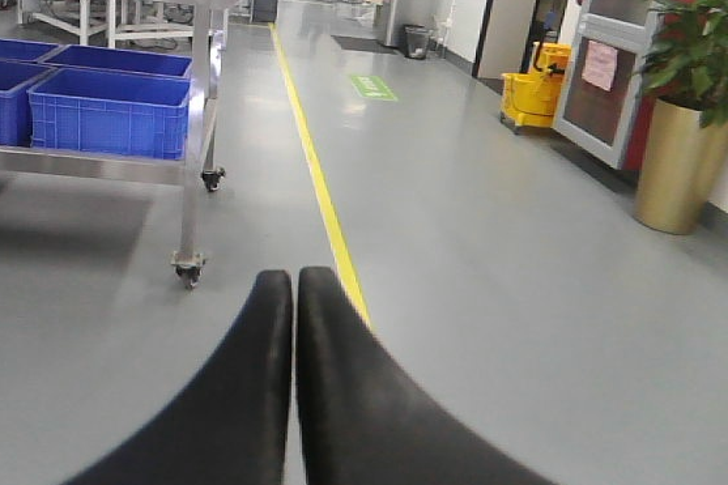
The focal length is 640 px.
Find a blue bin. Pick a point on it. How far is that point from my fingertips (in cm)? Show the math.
Where the fingertips would meet: pixel (299, 314), depth ≈ 12.0 cm
Blue bin: pixel (84, 109), depth ≈ 167.8 cm
Forward = object depth - fingertip depth = 167.8 - 12.0 = 155.8 cm
Right of the fingertips ≈ -55.7 cm
Down from the fingertips ≈ -14.5 cm
Total distance = √(forward² + right² + down²) = √(155.8² + (-55.7)² + (-14.5)²) = 166.1 cm
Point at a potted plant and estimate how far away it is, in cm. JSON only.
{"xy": [685, 62], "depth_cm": 248.4}
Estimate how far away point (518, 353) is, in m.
1.758
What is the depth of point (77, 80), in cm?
195.4
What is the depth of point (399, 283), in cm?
203.4
